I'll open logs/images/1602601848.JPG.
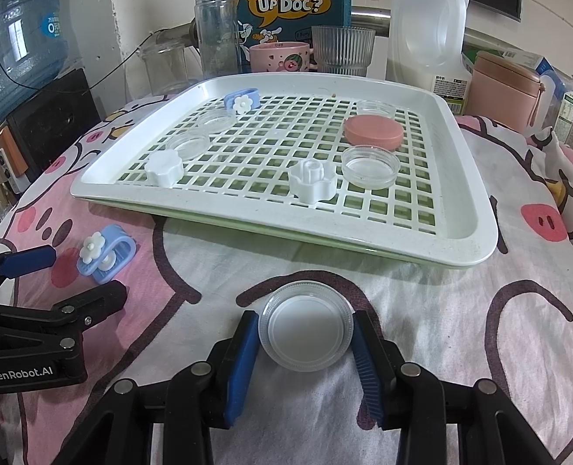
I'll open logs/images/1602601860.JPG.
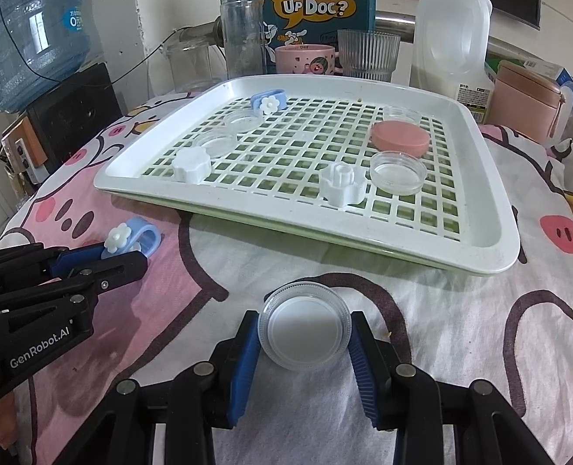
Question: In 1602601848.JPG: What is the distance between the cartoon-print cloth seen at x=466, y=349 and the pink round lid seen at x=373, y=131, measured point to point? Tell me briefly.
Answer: About 16.8 centimetres apart.

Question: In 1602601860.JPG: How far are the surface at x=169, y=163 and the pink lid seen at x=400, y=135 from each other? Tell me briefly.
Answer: About 20.7 centimetres apart.

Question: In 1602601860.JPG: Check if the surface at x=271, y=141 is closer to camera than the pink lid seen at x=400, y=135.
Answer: No.

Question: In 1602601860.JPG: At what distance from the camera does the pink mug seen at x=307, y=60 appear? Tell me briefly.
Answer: Looks like 31.0 centimetres.

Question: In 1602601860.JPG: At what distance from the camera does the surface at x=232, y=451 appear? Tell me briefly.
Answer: Depth: 8.1 centimetres.

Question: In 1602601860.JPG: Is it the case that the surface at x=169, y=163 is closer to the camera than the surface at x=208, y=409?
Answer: No.

